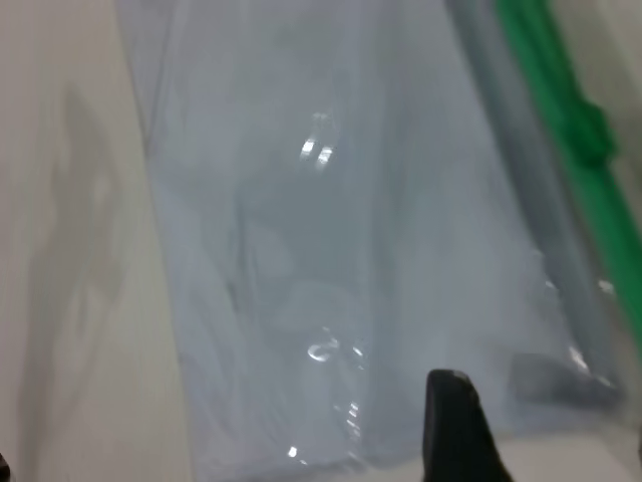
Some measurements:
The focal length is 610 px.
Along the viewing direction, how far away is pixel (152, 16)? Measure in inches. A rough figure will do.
14
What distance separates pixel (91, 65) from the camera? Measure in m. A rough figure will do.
0.43
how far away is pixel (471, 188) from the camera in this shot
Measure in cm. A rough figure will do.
18
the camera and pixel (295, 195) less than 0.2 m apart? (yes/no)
no
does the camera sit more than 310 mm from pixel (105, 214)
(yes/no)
yes
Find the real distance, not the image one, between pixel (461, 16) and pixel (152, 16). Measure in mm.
224
